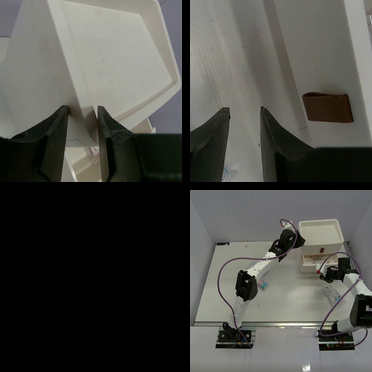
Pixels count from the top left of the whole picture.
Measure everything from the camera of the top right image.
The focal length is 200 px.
Weighing the brown handle located at (328, 108) against the point at (361, 49) for camera distance, the nearer is the point at (361, 49).
Weighing the point at (206, 126) against the point at (233, 90) for camera distance, the nearer is the point at (206, 126).
Weighing the point at (291, 41) against the point at (236, 41) for camera distance, the nearer is the point at (291, 41).
Weighing the point at (243, 125) against the point at (365, 155) for camera distance, the nearer is the point at (365, 155).
The distance from the point at (206, 126) to the brown handle located at (328, 108) is 8.3 cm.
Measured point to point, the point at (291, 41) and the point at (365, 155) are 13.2 cm apart.
